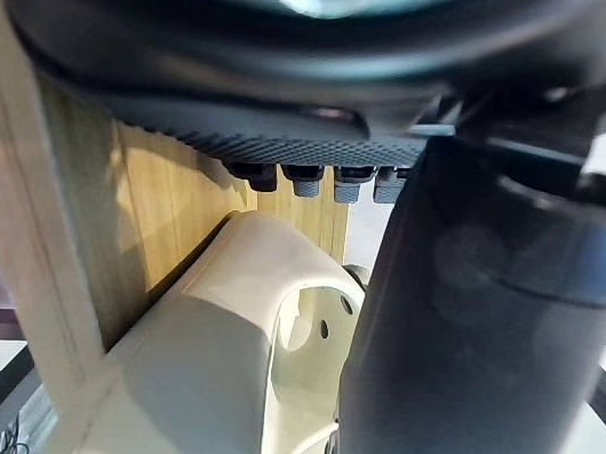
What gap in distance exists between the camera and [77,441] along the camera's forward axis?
66mm

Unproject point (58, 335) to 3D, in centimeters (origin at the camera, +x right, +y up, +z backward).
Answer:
(-5.5, -2.4, -8.1)

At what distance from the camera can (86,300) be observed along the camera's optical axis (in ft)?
0.26

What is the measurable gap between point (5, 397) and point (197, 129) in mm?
362

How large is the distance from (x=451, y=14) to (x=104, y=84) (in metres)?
0.05

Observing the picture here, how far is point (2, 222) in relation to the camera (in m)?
0.07

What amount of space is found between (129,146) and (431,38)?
7.1 cm

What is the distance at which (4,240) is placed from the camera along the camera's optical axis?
0.229ft

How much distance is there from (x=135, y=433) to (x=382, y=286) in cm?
5.6

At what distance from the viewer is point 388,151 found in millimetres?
70

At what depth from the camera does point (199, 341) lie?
89 millimetres

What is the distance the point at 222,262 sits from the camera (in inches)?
4.57

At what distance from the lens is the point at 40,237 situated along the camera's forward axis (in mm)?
70

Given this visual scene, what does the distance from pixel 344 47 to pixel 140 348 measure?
3.13 inches

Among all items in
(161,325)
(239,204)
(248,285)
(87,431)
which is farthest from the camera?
(239,204)

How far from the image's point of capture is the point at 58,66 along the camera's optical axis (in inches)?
2.07

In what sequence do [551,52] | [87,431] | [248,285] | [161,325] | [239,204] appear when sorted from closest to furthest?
[551,52] → [87,431] → [161,325] → [248,285] → [239,204]

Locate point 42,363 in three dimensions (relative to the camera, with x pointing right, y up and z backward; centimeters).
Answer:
(-6.0, -3.2, -8.4)

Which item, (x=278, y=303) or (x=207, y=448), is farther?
(x=278, y=303)

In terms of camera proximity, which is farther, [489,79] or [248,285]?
[248,285]

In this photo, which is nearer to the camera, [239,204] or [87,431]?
[87,431]

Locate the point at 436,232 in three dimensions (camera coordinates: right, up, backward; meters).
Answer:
(0.021, -0.001, -0.051)

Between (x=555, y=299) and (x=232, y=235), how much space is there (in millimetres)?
107
